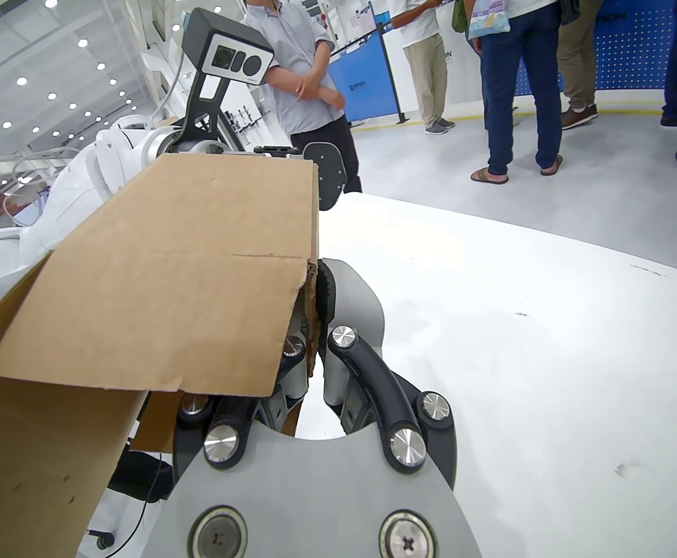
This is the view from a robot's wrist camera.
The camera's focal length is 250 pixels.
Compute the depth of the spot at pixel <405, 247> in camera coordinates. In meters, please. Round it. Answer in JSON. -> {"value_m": 0.46}
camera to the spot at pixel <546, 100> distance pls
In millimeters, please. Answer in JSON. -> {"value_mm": 1258}
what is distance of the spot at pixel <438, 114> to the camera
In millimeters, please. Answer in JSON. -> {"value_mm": 2680}
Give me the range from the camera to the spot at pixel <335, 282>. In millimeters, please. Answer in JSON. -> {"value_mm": 101}
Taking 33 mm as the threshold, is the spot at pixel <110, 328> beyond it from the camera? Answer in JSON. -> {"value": true}
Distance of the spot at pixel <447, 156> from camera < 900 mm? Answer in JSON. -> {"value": false}
